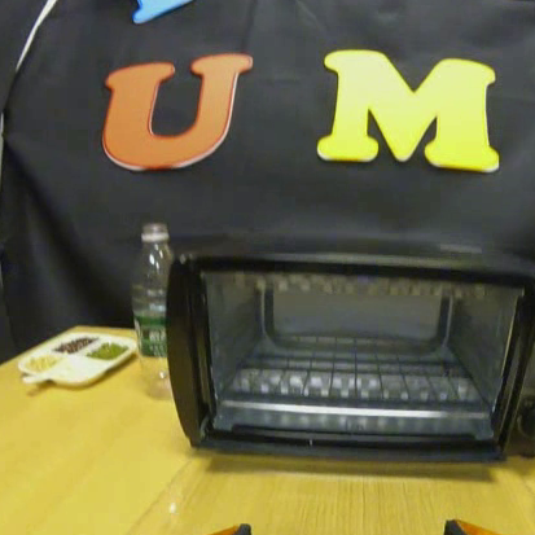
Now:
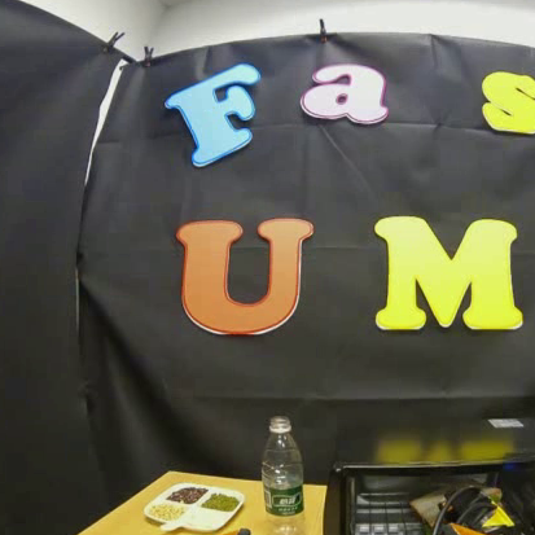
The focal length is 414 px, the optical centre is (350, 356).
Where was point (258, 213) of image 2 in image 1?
[194, 53]
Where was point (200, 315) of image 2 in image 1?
[119, 152]
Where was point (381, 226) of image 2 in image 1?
[332, 58]
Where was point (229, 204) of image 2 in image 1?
[166, 49]
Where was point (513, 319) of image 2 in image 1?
[487, 160]
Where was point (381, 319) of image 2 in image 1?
[324, 147]
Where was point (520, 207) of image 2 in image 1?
[500, 56]
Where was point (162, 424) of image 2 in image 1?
[74, 274]
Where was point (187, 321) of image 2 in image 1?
[105, 161]
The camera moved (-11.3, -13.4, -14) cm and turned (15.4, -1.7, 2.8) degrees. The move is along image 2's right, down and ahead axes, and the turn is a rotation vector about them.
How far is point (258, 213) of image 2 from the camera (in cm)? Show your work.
Same point in image 1: (194, 53)
Lens distortion: too large to triangulate
Depth by eye ≈ 89.2 cm
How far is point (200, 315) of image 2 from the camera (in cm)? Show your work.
Same point in image 1: (119, 152)
Lens distortion: too large to triangulate
Depth by eye ≈ 89.8 cm
